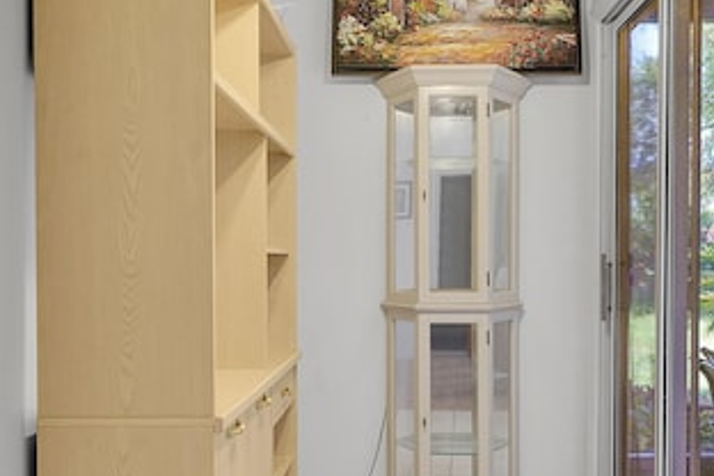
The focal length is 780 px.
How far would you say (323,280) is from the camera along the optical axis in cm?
336

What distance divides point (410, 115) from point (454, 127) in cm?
19

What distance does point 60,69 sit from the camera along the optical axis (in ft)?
5.53

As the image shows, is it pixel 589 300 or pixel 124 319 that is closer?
pixel 124 319

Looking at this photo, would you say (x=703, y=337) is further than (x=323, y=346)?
No

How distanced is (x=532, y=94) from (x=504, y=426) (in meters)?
1.41

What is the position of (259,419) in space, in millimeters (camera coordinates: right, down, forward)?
(-272, 516, 2196)

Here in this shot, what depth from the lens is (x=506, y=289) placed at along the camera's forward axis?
10.4 ft

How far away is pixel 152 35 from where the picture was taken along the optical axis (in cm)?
168

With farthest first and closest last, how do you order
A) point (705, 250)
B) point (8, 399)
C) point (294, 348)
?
point (294, 348), point (705, 250), point (8, 399)

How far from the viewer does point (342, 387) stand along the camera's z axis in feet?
11.0

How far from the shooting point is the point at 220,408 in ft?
5.80

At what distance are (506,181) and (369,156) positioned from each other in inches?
23.6

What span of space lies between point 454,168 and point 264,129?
101 cm

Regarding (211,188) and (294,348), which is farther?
(294,348)

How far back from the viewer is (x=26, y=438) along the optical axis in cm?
166

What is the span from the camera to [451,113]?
311cm

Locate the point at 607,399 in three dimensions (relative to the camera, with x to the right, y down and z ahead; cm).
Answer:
(104, 67, 313)

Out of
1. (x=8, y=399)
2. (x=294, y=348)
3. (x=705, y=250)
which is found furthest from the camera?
(x=294, y=348)

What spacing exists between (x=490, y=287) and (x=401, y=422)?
2.27 feet

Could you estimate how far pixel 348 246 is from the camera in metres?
3.35

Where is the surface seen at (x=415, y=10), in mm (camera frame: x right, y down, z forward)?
(252, -963, 3316)

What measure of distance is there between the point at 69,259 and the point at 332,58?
1.91 metres
